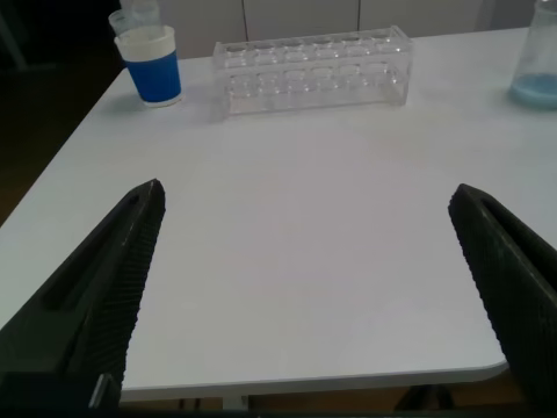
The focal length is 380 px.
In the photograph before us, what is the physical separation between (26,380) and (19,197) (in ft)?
6.593

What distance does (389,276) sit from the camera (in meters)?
0.278

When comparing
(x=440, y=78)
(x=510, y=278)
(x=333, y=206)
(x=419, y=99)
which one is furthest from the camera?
(x=440, y=78)

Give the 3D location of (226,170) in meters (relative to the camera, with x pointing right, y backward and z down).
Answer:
(-0.055, -0.397, -0.041)

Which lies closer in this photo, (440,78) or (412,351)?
(412,351)

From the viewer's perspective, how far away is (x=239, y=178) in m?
0.384

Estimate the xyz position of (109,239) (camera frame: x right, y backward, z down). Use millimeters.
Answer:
(-41, -91, 8)

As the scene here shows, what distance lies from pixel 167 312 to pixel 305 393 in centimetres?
11.1

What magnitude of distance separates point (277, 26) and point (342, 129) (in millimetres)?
1035

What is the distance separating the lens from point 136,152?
0.438 meters

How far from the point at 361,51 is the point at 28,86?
9.982ft

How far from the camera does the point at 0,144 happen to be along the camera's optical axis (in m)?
2.091

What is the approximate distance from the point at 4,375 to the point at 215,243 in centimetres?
25.8

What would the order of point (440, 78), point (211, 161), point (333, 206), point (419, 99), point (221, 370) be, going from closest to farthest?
point (221, 370), point (333, 206), point (211, 161), point (419, 99), point (440, 78)

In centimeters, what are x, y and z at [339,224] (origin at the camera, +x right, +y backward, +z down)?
(5.2, -32.3, 1.3)

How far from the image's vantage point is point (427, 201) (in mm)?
337

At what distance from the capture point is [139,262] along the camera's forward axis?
0.320 ft

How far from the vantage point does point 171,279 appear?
0.955 feet

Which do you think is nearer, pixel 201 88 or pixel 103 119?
pixel 103 119

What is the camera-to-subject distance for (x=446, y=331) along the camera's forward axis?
24.2cm

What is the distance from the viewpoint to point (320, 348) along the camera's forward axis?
239mm

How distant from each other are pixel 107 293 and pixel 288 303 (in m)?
0.199

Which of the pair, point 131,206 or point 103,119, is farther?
point 103,119
